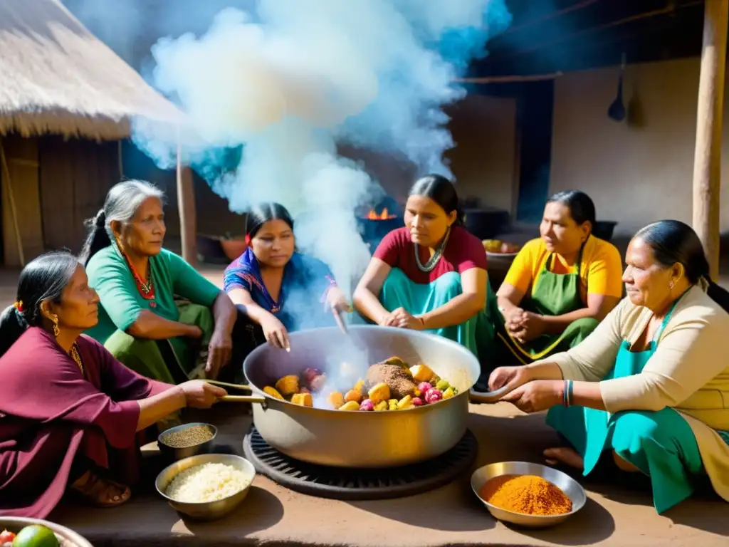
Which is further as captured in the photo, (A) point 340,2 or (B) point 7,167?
(B) point 7,167

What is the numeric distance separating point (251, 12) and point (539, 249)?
4778 mm

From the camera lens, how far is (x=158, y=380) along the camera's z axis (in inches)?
127

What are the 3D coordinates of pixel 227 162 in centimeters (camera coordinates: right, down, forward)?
(-168, -137, 748)

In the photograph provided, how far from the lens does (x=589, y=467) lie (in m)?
2.68

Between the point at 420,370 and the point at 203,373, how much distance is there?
120 centimetres

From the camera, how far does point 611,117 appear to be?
30.1ft

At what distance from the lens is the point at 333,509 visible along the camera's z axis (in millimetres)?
2557

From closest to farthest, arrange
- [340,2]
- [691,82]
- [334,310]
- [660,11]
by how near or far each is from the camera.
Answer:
[334,310] → [340,2] → [660,11] → [691,82]

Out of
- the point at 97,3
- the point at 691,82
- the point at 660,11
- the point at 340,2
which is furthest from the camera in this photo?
the point at 97,3

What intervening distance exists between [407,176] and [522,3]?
4.24m

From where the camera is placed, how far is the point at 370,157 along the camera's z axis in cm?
1055

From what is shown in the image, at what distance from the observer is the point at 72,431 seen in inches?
94.5

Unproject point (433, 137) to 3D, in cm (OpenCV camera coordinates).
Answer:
(125, -248, 1114)

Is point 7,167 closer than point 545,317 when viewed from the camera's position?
No

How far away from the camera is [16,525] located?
2.07 metres

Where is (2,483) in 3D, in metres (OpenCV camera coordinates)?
(-1.40, 0.81, 2.36)

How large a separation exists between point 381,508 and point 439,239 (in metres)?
1.86

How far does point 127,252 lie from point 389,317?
149 centimetres

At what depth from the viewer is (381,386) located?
9.41 ft

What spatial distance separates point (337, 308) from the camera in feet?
11.3

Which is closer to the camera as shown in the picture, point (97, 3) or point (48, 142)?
point (48, 142)

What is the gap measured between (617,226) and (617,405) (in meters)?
7.48
